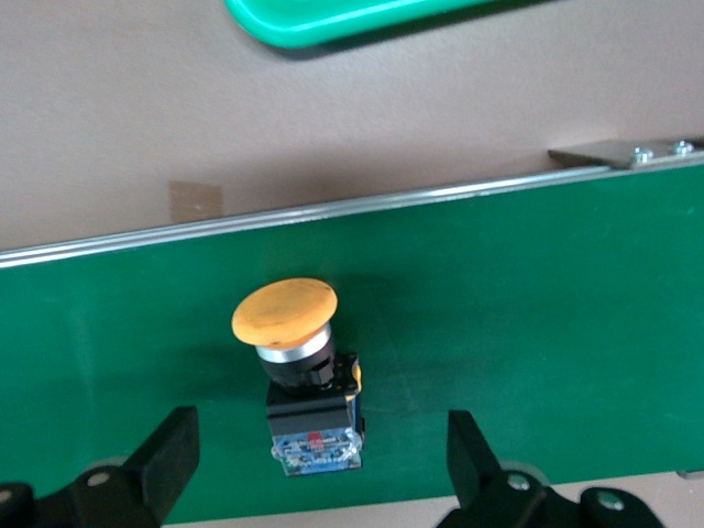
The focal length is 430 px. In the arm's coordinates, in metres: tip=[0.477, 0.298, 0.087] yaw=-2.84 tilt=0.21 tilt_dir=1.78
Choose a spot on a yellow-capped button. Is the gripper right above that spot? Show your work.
Yellow-capped button: at (299, 374)
Where the gripper would land: (326, 420)
Error right in the picture ~ -0.008 m
Error up in the picture ~ 0.025 m
Picture right, in the arm's axes = (cos(yaw), sin(yaw)) = (cos(-2.84), sin(-2.84)) = (-0.955, -0.297)
Picture up, in the arm's axes = (-sin(yaw), cos(yaw)) = (0.297, -0.955)
Move = error right * picture right + error up * picture up = -0.008 * (-0.955, -0.297) + 0.025 * (0.297, -0.955) = (0.015, -0.021) m
Goal = tip + move = (0.477, 0.298) + (0.015, -0.021) = (0.492, 0.277) m
Length of the move = sqrt(0.015**2 + (-0.021)**2) = 0.026 m
Lined up (within 0.02 m)? 0.026 >= 0.02, so no
